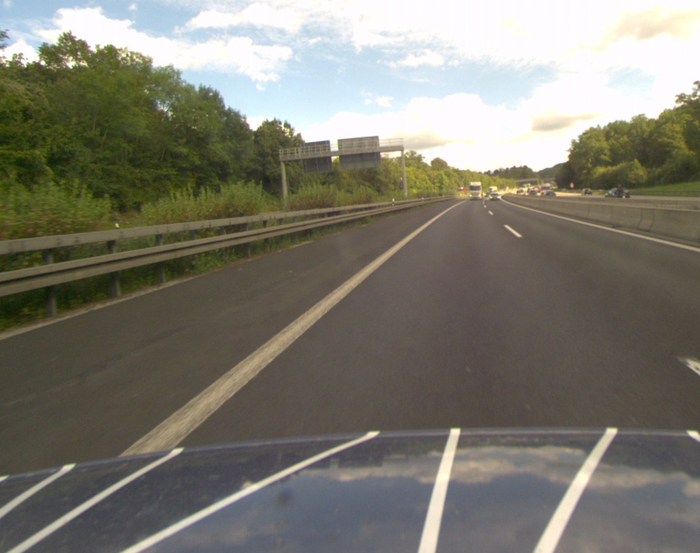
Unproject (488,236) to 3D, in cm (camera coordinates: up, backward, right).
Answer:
(140, -1647, 520)

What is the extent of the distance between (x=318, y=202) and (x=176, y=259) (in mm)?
11880

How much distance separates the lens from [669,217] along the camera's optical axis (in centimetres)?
1289

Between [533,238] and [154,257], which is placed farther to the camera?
[533,238]

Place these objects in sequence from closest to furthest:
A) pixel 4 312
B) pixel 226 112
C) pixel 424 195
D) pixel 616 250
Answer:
pixel 4 312, pixel 616 250, pixel 226 112, pixel 424 195

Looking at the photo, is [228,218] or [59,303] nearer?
[59,303]

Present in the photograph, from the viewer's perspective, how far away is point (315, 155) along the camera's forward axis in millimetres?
60543

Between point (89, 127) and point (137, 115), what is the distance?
4124 millimetres

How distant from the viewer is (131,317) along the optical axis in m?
8.01

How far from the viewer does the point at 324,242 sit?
1768cm

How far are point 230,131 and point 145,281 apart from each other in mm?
43788

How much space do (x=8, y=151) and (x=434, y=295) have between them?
33376 millimetres

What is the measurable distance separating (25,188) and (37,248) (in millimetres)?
27295

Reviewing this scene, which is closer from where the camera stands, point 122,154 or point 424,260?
point 424,260

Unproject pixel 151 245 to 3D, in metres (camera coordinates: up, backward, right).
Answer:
(0.82, -11.87, -4.29)

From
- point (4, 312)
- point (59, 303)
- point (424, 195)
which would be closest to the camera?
point (4, 312)

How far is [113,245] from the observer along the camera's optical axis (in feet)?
31.3

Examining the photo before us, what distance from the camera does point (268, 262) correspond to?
13.1 meters

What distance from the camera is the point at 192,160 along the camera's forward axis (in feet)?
158

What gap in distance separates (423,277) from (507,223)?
49.0 ft

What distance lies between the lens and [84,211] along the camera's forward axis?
32.7 ft

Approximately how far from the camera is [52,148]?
122ft

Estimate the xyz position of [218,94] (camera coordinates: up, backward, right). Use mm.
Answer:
(19085, -50057, -13154)
